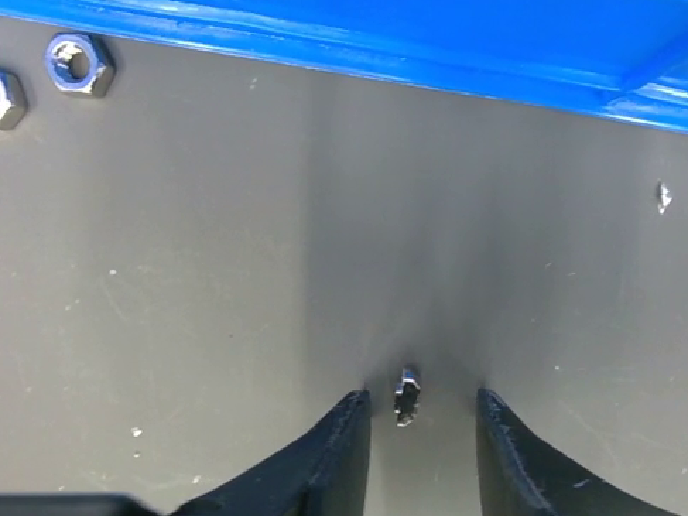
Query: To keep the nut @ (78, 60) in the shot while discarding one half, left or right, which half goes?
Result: right
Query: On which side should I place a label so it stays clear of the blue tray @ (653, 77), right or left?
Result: left
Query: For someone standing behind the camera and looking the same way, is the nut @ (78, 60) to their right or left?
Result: left
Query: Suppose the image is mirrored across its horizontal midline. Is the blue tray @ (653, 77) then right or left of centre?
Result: right
